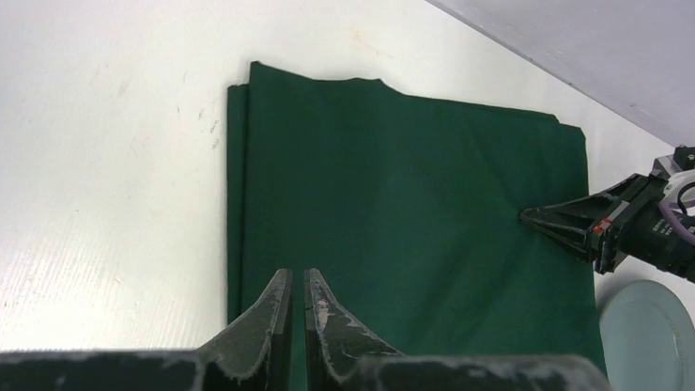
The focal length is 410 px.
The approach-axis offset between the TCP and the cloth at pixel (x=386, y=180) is twenty-three centimetres.
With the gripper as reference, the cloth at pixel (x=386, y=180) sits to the right.
